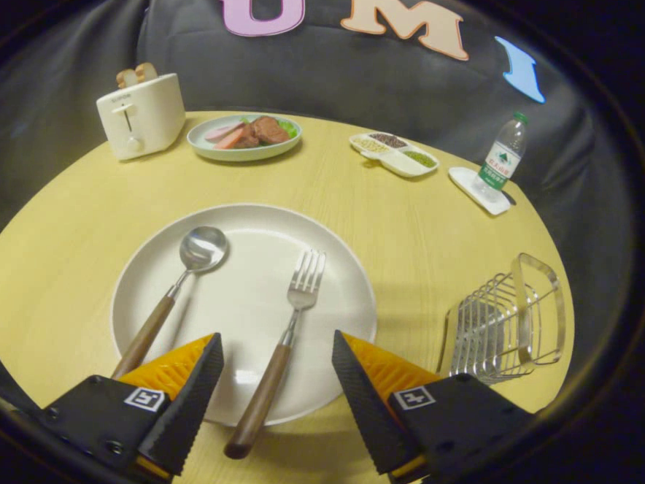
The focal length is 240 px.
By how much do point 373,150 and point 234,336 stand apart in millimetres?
418

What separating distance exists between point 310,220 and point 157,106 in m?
0.365

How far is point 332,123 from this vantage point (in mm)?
555

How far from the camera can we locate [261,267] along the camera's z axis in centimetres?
21.3

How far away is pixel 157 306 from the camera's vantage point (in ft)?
0.456

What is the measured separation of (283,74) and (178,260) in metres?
0.658

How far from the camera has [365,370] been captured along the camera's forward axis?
99 mm

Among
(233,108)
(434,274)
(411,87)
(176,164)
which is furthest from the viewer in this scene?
(233,108)

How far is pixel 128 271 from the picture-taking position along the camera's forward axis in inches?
5.88

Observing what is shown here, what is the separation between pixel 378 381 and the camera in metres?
0.088

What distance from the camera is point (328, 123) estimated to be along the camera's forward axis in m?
0.556

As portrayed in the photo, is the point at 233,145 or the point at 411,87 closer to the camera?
the point at 233,145

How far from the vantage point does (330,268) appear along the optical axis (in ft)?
0.717

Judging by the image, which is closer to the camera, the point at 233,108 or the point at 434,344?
the point at 434,344

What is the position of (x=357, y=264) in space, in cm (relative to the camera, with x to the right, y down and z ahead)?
(3.0, 2.2, 20.1)

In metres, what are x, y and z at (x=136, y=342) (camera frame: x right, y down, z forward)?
(-0.121, 0.078, 0.110)

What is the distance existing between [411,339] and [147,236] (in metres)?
0.309

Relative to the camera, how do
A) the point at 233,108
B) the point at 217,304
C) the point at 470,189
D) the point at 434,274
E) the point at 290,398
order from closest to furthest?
the point at 290,398, the point at 217,304, the point at 434,274, the point at 470,189, the point at 233,108

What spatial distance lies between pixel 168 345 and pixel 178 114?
1.697 feet

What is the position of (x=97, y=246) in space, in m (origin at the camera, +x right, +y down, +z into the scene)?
(-0.272, 0.003, 0.196)

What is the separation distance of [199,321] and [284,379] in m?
0.087

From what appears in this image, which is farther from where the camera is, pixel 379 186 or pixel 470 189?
pixel 470 189

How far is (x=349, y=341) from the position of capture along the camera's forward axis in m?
0.132
